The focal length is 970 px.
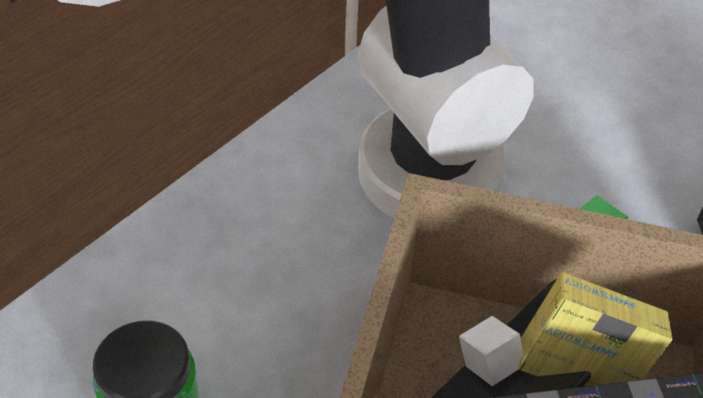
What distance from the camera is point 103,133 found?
2.193 meters

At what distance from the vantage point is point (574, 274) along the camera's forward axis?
753 mm

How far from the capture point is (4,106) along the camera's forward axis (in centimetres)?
224.2

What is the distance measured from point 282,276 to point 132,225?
0.144m

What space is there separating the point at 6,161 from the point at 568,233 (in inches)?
66.31

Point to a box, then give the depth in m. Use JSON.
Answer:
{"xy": [593, 334], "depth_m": 0.628}

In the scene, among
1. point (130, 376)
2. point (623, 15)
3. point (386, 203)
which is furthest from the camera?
point (623, 15)

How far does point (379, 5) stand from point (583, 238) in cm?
189.4

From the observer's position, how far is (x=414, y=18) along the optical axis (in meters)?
0.708

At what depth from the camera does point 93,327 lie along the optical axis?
77.8 cm

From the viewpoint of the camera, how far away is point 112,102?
2262mm

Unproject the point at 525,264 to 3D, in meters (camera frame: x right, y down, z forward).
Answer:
(0.136, 0.051, 0.759)

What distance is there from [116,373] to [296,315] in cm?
19.8

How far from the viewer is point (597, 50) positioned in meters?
1.025

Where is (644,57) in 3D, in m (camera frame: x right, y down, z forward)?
(0.308, -0.148, 1.020)

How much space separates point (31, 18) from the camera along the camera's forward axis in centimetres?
245.5

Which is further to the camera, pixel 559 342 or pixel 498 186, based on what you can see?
pixel 498 186

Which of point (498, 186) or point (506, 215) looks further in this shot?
point (498, 186)

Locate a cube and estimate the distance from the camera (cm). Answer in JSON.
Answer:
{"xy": [492, 350], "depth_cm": 64.0}
